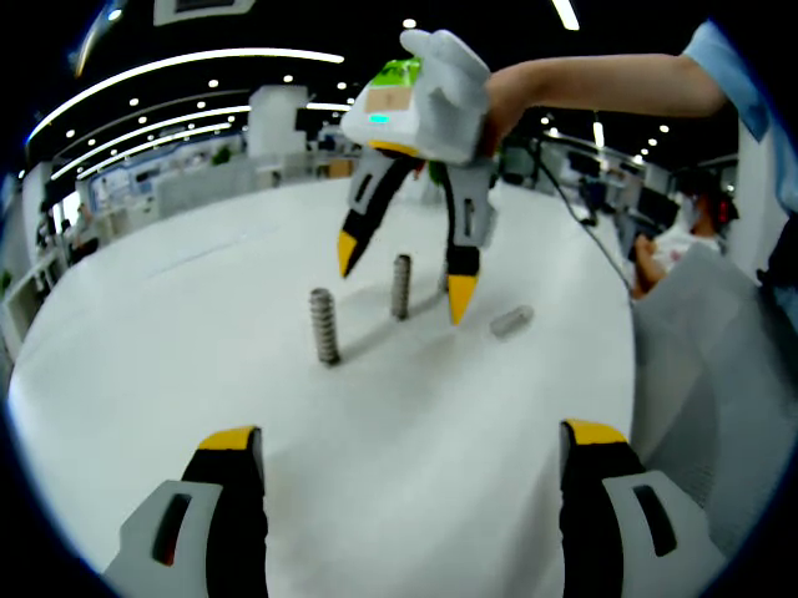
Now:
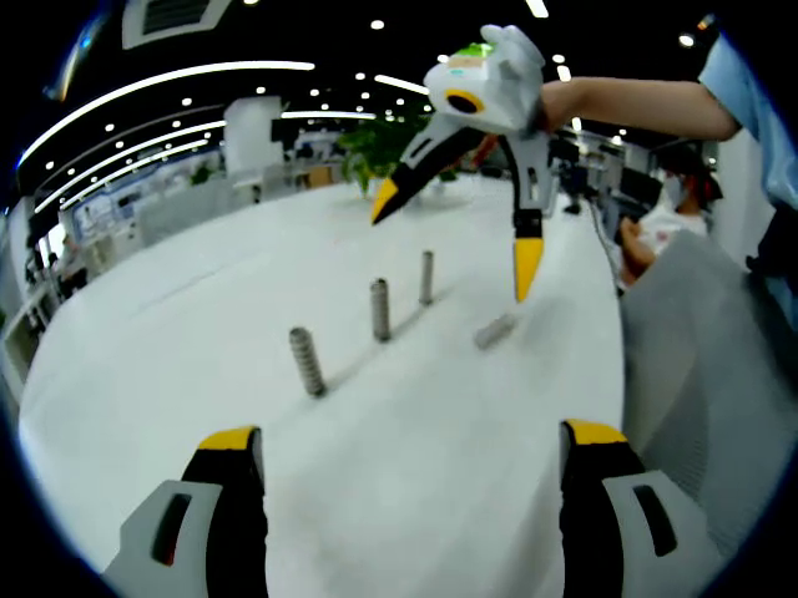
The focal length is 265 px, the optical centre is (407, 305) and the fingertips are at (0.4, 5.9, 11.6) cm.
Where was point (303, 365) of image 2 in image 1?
[320, 329]
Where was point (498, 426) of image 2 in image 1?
[509, 413]
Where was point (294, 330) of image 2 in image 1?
[316, 291]
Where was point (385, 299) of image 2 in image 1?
[408, 276]
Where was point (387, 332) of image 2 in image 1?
[405, 310]
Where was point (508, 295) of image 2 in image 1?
[524, 291]
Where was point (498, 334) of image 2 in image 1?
[514, 324]
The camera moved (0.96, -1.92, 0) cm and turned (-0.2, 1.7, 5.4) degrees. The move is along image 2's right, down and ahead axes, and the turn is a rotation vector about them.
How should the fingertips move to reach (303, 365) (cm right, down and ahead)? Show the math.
In image 1: (320, 329)
Lens distortion: too large to triangulate
Depth by eye ≈ 16.3 cm
Right of the camera ≈ -6.9 cm
Down from the camera ≈ 4.0 cm
From the fingertips = (right, down, depth) - fingertips = (-6.9, 4.0, 16.3) - (0.4, 5.9, 11.6) = (-7.3, -1.9, 4.7) cm
Between the fingers? no
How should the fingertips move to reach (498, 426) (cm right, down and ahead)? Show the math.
In image 1: (509, 413)
Lens distortion: too large to triangulate
Depth by eye ≈ 15.9 cm
Right of the camera ≈ 6.1 cm
Down from the camera ≈ 8.2 cm
From the fingertips = (right, down, depth) - fingertips = (6.1, 8.2, 15.9) - (0.4, 5.9, 11.6) = (5.7, 2.3, 4.3) cm
Between the fingers? no
